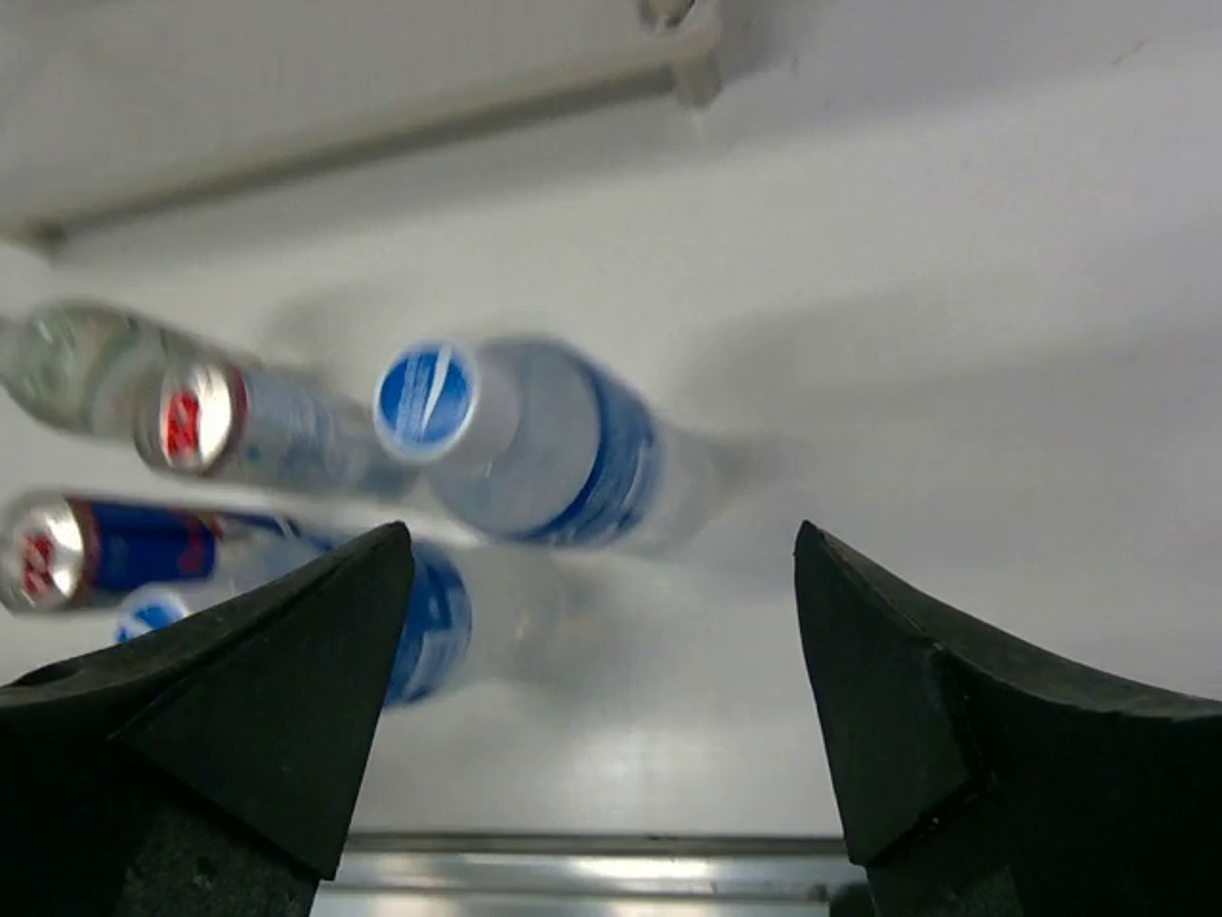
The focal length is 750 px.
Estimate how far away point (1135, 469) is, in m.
0.311
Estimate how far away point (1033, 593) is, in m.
0.315
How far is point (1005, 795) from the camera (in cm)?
6.5
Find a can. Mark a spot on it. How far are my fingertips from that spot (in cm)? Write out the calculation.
Where the fingertips would meet: at (599, 548), depth ≈ 14.9 cm
Can: at (218, 421), depth ≈ 28.8 cm
Forward = object depth - fingertip depth = 28.8 - 14.9 = 13.9 cm
Right of the fingertips ≈ -15.2 cm
Down from the fingertips ≈ -3.1 cm
Total distance = √(forward² + right² + down²) = √(13.9² + (-15.2)² + (-3.1)²) = 20.8 cm
